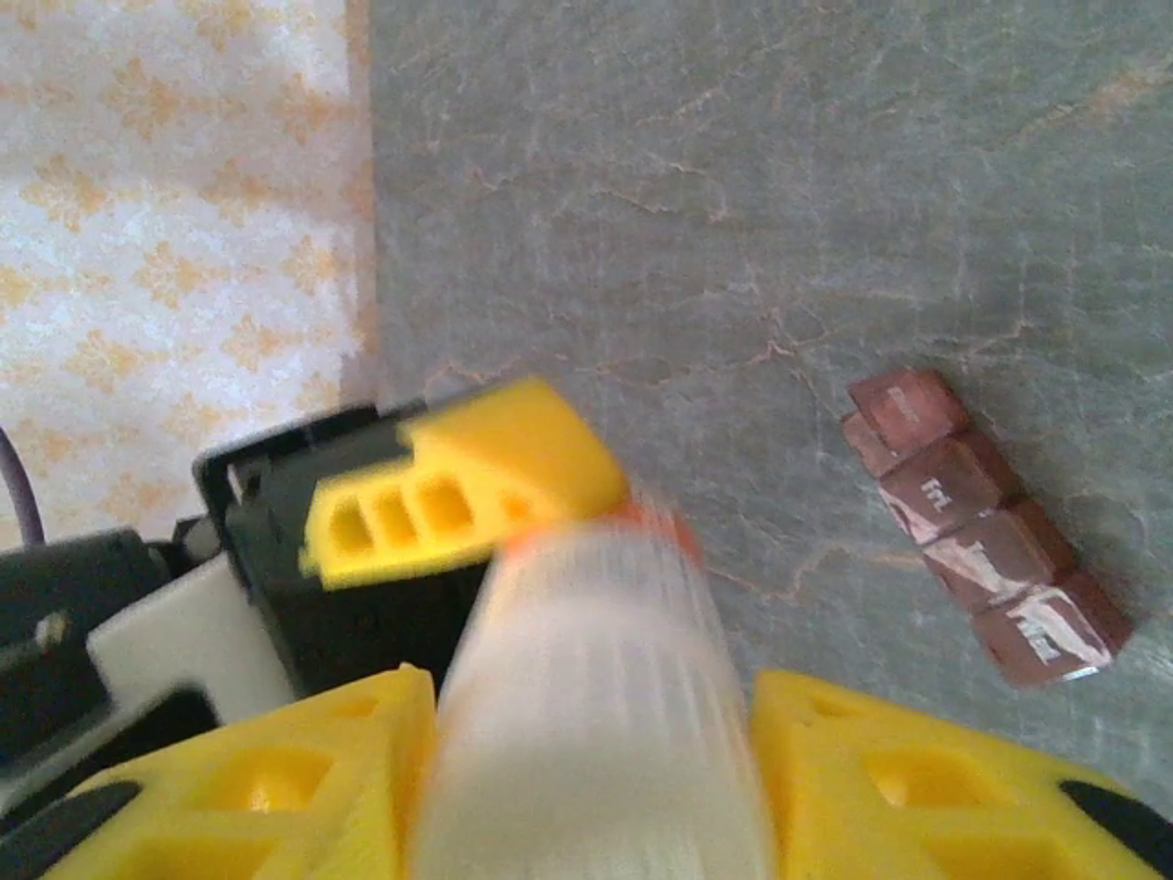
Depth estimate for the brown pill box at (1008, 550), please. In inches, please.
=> ~9.4 in
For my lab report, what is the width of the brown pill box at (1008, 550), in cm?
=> ~2.7 cm
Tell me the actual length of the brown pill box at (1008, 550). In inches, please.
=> ~1.6 in
